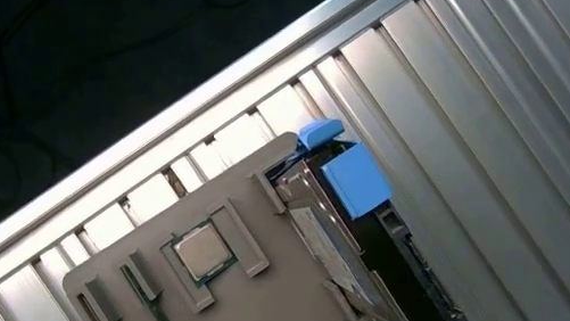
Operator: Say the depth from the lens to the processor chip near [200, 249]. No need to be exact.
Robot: 32cm.
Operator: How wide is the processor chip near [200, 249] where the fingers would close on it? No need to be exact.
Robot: 3cm.
